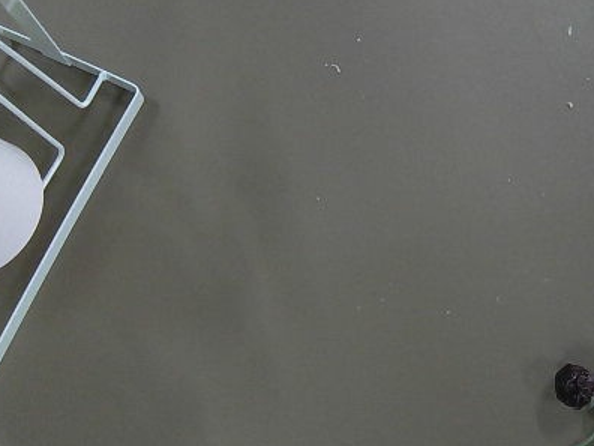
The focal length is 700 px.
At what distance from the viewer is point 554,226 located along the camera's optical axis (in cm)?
44.1

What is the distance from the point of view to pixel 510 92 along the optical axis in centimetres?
46.2

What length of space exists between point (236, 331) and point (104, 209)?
0.114 metres

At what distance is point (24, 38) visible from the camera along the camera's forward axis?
469 mm

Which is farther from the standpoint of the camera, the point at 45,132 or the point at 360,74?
the point at 360,74

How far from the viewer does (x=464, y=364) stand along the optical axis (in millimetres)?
422

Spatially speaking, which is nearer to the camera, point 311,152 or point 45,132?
point 45,132

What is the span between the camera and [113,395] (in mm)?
423

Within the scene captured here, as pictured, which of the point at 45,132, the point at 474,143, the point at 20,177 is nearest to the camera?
the point at 20,177

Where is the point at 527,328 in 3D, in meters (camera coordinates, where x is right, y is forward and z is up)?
(0.143, 0.426, -0.065)

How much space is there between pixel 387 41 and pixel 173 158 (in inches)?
6.48

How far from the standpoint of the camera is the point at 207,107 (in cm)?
46.4

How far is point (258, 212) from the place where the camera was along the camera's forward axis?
447 millimetres

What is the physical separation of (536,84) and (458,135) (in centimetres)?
6.7

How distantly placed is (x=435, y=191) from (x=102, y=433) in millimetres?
251

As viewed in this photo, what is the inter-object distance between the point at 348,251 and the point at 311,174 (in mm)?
56

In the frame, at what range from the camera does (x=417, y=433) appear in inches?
16.30

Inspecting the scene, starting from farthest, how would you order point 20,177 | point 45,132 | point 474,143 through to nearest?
point 474,143
point 45,132
point 20,177

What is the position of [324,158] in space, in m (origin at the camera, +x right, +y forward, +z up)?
(0.018, 0.454, 0.042)

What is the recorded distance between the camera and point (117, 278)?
17.29 inches

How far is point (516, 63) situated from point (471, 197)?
101mm

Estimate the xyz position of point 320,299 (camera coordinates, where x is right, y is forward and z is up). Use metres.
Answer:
(0.015, 0.433, -0.047)

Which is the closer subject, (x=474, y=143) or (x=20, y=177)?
(x=20, y=177)
